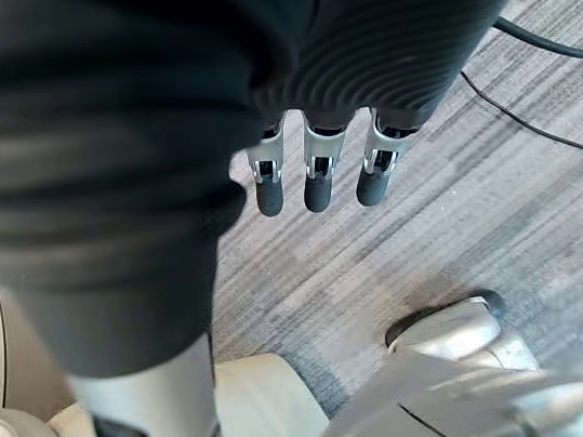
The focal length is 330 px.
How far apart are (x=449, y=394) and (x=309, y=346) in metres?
0.486

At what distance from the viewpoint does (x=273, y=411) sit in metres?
0.415

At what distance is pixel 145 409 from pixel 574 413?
13.0 cm

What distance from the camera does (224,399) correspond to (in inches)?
14.66

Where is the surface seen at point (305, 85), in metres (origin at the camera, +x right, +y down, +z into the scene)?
(0.003, -0.031, 0.078)

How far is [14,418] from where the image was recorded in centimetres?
24.3

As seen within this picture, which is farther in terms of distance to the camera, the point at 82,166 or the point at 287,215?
the point at 287,215

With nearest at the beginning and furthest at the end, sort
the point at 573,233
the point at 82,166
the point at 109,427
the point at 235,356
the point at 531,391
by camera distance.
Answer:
the point at 82,166 < the point at 109,427 < the point at 531,391 < the point at 573,233 < the point at 235,356

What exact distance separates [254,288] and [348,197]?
0.258 metres

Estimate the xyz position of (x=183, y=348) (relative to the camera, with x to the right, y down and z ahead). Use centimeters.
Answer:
(-2.2, 2.7, 6.6)

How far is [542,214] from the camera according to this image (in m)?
0.511

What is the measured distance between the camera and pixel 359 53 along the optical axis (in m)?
0.073

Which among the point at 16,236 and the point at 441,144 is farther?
the point at 441,144

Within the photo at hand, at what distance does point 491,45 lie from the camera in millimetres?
579

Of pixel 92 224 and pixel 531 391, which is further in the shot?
pixel 531 391

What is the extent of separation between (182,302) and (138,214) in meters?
0.020

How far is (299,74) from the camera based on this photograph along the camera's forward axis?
0.238 feet

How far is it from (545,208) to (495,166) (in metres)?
0.099

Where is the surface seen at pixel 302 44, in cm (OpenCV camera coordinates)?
(0.2, -3.2, 6.3)

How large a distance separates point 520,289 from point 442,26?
1.855 ft

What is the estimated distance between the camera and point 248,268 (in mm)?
665

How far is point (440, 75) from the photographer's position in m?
0.086

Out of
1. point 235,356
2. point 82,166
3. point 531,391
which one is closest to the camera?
point 82,166
